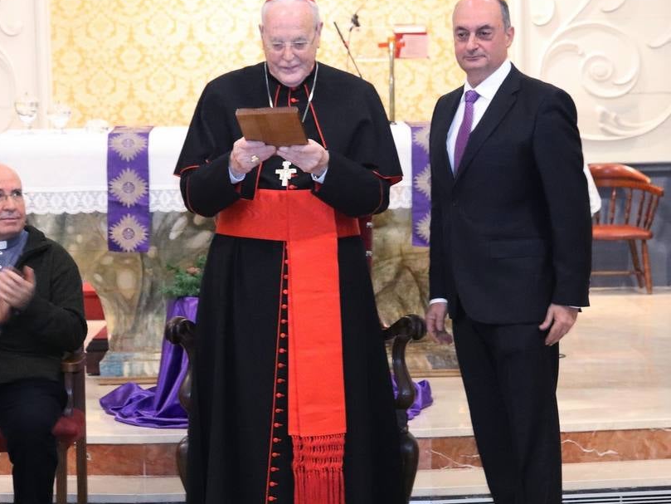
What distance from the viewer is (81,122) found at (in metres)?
9.74

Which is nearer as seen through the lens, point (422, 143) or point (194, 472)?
point (194, 472)

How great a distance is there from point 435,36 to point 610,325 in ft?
8.43

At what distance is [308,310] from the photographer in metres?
4.41

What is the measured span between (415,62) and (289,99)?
5.47 meters

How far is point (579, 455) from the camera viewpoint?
223 inches

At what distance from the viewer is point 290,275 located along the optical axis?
4408mm

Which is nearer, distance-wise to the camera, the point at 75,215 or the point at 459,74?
the point at 75,215

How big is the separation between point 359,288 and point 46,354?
43.5 inches

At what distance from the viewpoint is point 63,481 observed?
187 inches

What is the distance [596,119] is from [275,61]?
5.84 metres

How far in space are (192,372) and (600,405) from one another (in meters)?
2.23

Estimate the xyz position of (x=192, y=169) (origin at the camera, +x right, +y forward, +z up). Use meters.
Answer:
(-0.45, 4.40, 0.26)

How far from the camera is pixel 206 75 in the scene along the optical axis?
9.74 metres

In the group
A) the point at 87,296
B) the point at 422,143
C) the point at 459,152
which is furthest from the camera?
the point at 87,296

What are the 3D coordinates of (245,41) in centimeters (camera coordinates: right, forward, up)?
(-62, 975, 146)

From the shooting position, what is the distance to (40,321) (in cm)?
456

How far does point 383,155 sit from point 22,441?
1474 mm

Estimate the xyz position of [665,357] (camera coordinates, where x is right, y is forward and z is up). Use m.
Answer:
(1.70, 7.26, -0.54)

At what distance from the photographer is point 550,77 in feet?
31.9

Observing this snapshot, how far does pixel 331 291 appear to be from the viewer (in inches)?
174

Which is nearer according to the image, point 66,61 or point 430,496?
point 430,496

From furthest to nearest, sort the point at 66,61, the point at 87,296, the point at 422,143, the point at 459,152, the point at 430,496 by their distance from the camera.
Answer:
the point at 66,61, the point at 87,296, the point at 422,143, the point at 430,496, the point at 459,152
